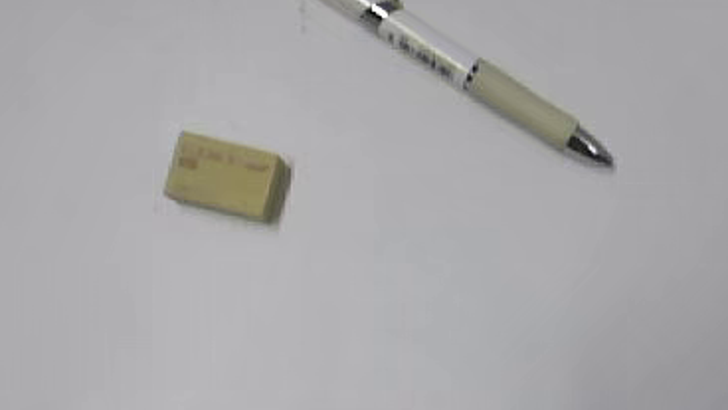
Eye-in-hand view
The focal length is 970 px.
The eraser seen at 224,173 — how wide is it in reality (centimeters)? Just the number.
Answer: 2.2
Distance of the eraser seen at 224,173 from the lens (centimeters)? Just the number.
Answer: 30.5
